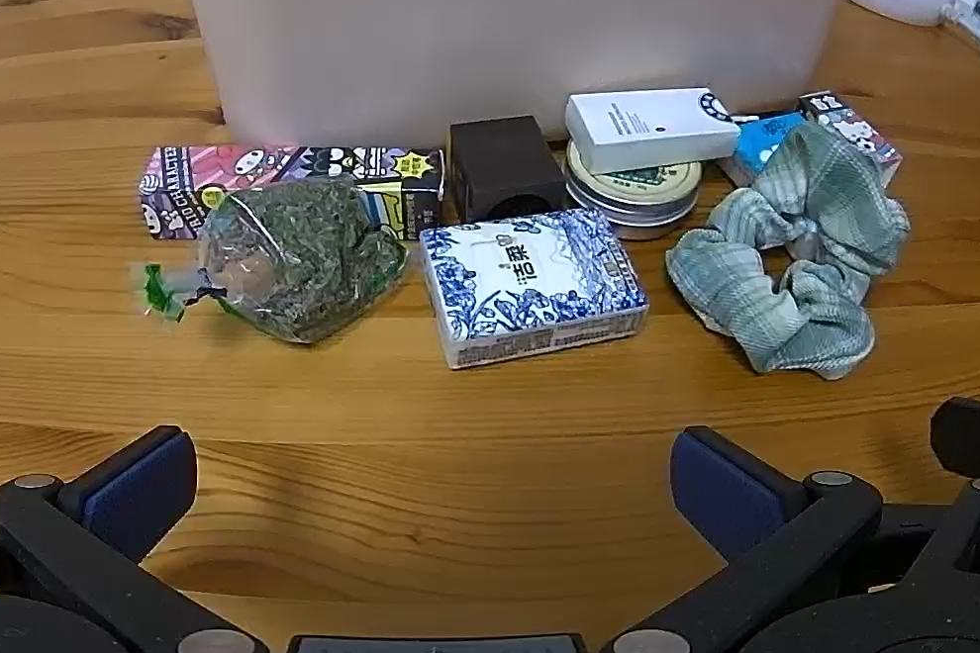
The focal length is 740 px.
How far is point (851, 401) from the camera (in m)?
0.217
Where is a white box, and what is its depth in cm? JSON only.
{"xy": [650, 125], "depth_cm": 25.9}
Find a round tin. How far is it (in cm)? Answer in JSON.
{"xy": [636, 194], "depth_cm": 25.7}
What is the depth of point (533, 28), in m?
0.248
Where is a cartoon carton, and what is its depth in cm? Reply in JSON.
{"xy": [318, 162], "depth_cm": 26.4}
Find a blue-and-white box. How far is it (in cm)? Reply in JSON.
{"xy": [532, 283], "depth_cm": 22.6}
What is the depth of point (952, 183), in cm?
29.8
